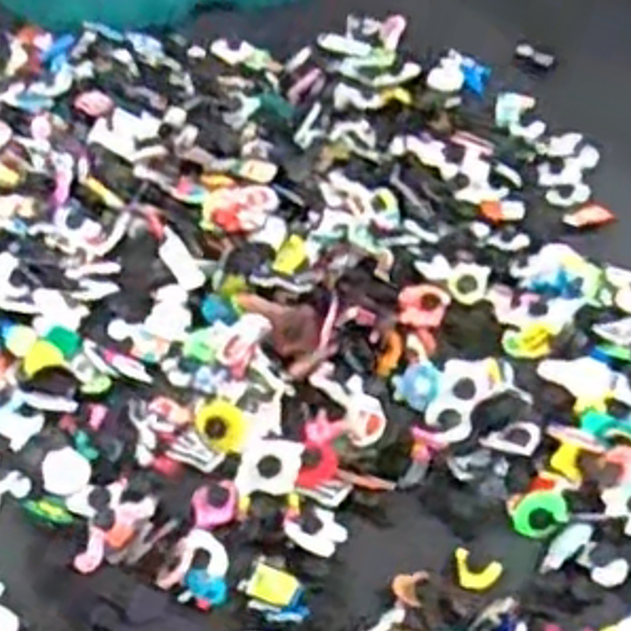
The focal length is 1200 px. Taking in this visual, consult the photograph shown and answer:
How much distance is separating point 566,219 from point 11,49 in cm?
38.5

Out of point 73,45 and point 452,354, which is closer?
point 452,354

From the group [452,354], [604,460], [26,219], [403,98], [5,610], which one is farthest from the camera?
[403,98]

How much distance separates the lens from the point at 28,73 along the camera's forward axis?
2.591 ft

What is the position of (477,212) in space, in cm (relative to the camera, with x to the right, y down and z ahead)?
(9.6, -6.1, 73.1)

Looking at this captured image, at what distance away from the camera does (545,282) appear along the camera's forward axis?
68.3 centimetres

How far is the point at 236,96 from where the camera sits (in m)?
0.81

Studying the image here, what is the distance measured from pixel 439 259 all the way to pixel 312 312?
90mm

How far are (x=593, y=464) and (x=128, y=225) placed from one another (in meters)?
0.30

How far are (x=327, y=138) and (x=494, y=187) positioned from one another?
108 mm

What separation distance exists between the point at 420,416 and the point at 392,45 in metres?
0.38

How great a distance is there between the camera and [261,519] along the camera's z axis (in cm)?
54.8

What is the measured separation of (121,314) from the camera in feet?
2.18

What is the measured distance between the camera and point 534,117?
81.9cm

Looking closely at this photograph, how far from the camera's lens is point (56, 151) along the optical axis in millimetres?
745

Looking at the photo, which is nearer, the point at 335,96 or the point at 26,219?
the point at 26,219

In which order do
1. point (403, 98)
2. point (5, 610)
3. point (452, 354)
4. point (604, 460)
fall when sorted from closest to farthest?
point (5, 610) → point (604, 460) → point (452, 354) → point (403, 98)

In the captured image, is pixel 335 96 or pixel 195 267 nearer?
pixel 195 267

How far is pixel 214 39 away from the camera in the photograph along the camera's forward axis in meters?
0.91

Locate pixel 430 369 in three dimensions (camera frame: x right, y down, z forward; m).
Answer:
(0.059, 0.028, 0.615)

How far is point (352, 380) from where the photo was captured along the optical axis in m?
0.62

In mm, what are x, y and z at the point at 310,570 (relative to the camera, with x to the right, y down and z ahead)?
(-2, 113, 526)

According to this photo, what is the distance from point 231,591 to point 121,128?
34.4 centimetres
